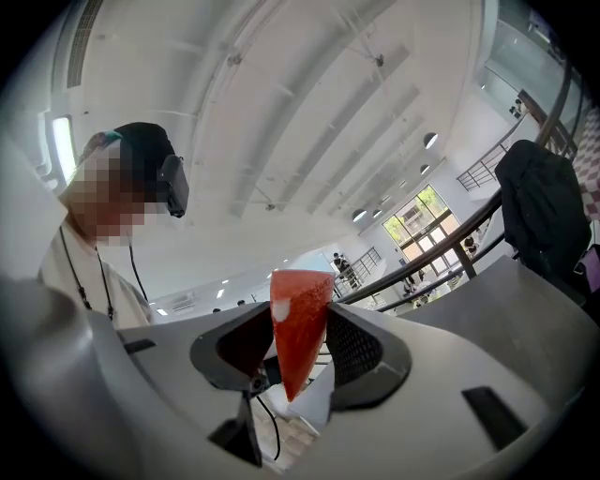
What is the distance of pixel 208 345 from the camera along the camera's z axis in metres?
0.055

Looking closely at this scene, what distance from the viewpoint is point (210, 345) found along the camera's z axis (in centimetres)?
5.5
